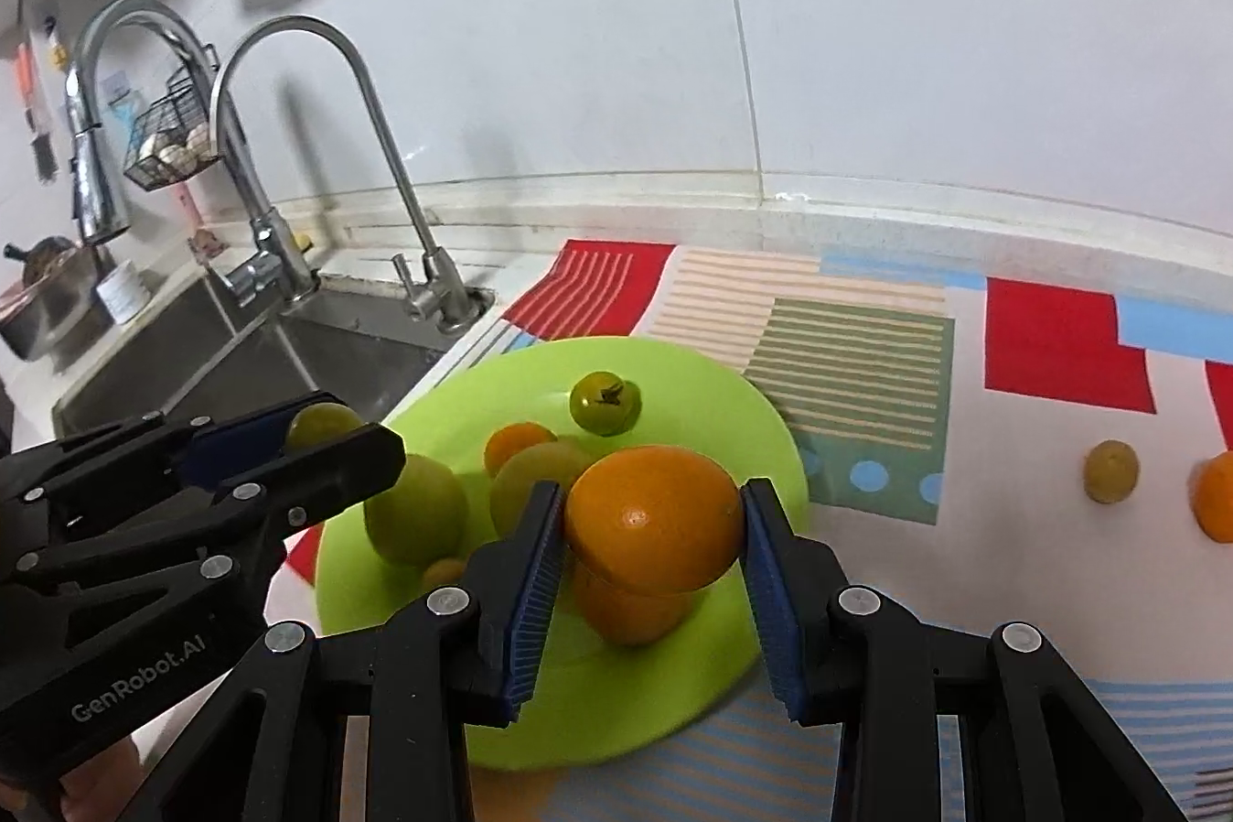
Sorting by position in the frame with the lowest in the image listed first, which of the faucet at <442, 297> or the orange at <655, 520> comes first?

the orange

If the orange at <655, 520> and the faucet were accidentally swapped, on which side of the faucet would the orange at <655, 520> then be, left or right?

left

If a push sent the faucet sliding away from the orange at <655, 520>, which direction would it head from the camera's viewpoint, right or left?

left

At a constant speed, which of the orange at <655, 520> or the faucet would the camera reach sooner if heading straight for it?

the orange

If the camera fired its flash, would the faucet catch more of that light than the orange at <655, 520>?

no

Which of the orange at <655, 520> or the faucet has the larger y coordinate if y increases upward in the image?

the faucet

